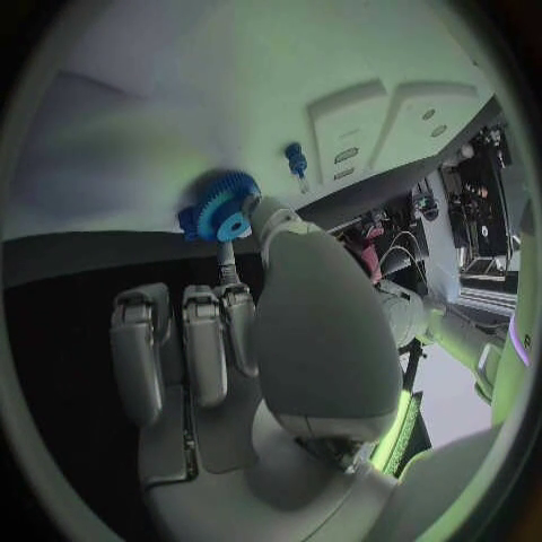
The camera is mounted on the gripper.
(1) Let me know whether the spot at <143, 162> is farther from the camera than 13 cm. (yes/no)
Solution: no
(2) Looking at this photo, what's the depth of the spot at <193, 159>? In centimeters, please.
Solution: around 7.9 cm
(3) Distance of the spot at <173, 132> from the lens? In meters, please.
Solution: around 0.056 m
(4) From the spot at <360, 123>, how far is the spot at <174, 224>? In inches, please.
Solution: around 7.2 in
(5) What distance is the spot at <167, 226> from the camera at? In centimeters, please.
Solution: around 14.1 cm
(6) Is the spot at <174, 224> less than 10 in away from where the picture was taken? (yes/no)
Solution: yes
